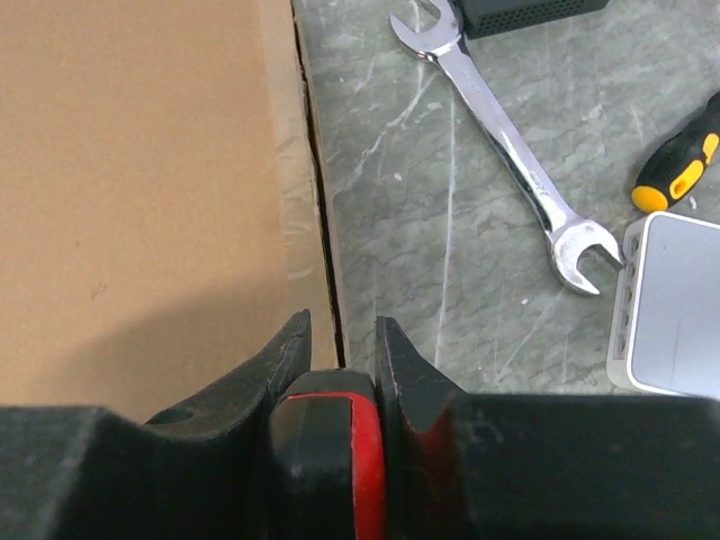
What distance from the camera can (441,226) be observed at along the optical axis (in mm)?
299

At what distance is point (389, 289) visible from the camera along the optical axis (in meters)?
0.291

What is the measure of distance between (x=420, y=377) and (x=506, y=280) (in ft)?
0.699

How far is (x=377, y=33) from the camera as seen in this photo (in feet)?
1.062

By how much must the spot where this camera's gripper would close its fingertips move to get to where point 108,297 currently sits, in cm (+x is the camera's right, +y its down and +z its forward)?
(-11.6, -0.5, 8.4)

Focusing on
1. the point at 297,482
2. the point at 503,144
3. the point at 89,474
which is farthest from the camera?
the point at 503,144

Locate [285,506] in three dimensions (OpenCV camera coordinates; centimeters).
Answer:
(-1.1, 3.4, 6.9)

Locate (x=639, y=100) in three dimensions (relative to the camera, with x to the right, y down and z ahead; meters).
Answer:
(0.185, -0.112, 0.318)

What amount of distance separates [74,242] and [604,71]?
1.105 feet

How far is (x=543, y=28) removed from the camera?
0.327 m

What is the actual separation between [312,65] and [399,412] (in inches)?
11.38

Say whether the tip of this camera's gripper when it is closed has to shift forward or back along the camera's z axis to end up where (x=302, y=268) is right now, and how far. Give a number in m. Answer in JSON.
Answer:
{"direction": "forward", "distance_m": 0.080}

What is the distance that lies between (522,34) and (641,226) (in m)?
0.151

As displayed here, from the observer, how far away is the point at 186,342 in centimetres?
22.8

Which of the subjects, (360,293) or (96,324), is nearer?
(96,324)

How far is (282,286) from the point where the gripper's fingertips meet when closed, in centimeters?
8.6

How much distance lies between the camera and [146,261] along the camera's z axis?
23.4 cm

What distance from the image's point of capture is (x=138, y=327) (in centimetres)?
23.1

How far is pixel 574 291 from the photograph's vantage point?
29.1 cm

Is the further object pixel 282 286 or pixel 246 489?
pixel 282 286

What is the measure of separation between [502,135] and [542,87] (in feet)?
0.164

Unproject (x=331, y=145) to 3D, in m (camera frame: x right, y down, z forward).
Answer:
(-0.018, -0.078, 0.308)

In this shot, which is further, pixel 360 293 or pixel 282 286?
pixel 360 293

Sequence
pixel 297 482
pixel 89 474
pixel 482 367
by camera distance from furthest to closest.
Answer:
1. pixel 482 367
2. pixel 297 482
3. pixel 89 474

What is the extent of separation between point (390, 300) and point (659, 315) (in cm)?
15.0

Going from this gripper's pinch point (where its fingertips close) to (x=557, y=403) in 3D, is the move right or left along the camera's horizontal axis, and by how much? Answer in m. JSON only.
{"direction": "right", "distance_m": 0.018}

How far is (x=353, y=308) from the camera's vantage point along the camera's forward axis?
0.288 m
